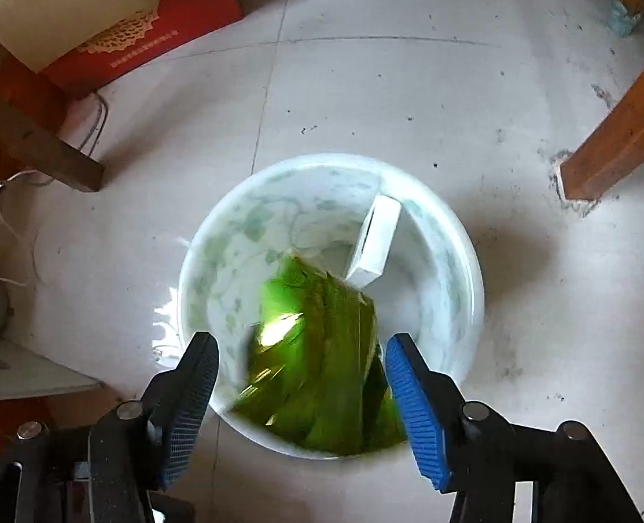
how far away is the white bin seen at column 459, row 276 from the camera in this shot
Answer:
Close to 19.8cm.
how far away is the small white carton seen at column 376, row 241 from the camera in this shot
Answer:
Close to 22.6cm.
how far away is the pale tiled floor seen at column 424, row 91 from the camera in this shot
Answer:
Close to 40.7cm.
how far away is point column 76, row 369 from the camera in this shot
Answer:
Close to 41.5cm.
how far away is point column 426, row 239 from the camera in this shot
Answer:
Close to 22.1cm.
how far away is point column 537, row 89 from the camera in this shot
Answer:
Close to 38.2cm.
